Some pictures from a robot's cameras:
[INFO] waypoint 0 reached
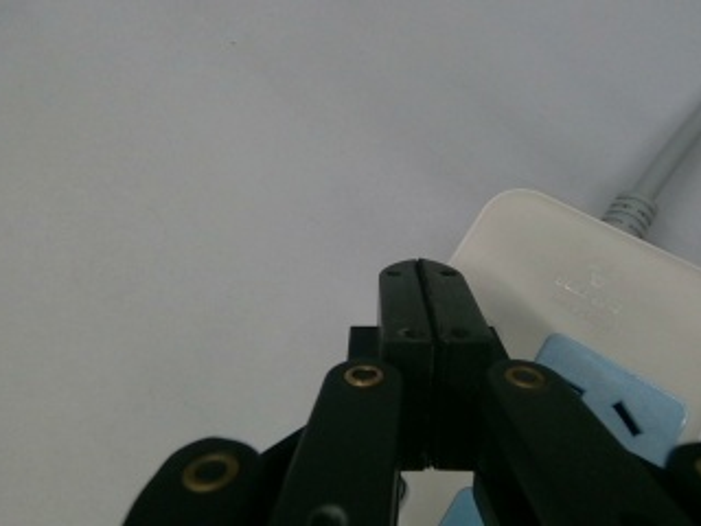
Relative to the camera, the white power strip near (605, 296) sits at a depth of 115 millimetres.
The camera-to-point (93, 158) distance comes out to 204 millimetres.
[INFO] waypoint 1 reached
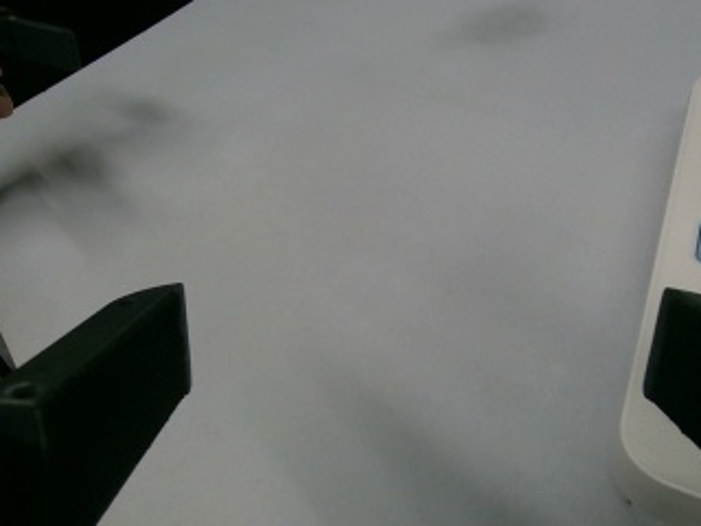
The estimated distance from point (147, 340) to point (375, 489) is 103 millimetres.
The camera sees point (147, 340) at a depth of 80 millimetres.
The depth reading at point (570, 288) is 172 millimetres.
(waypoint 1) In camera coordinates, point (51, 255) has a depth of 306 millimetres.
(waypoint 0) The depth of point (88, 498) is 156 millimetres.
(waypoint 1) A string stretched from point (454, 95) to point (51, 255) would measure 267 millimetres.
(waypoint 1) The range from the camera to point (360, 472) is 157 millimetres.
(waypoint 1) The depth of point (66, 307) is 267 millimetres.
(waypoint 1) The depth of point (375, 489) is 152 millimetres.
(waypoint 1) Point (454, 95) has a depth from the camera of 271 millimetres.
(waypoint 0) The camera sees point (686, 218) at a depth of 144 millimetres.
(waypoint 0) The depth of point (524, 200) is 128 millimetres.
